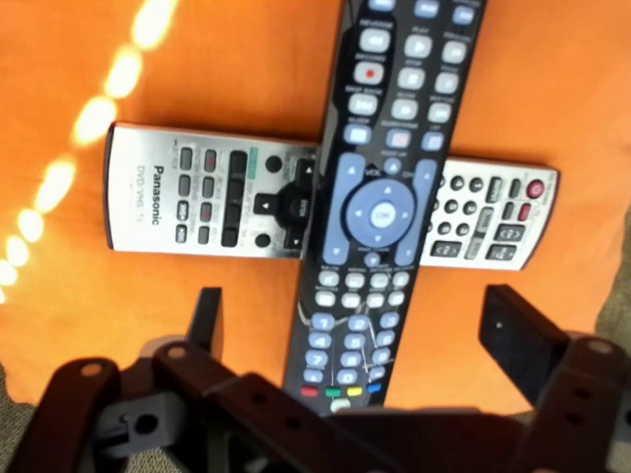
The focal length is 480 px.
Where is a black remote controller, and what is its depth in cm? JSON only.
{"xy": [405, 46], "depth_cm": 14.0}
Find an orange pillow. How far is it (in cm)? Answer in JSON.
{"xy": [78, 299], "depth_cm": 23.3}
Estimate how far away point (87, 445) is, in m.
0.087
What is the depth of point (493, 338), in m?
0.152
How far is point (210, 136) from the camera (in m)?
0.179
